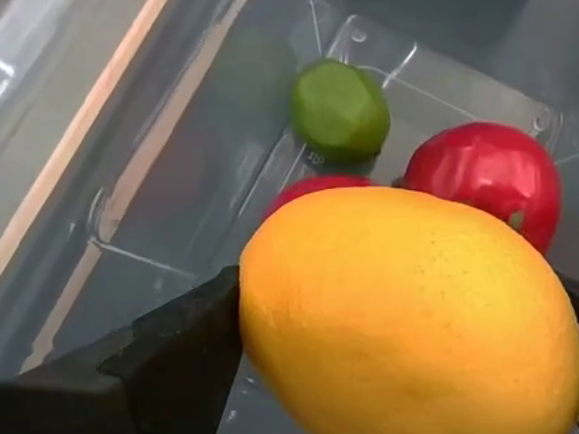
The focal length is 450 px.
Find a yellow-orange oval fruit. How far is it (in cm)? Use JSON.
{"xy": [409, 315], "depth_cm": 7.5}
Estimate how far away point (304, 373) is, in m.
0.08
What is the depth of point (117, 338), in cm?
6.9
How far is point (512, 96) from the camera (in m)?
0.25
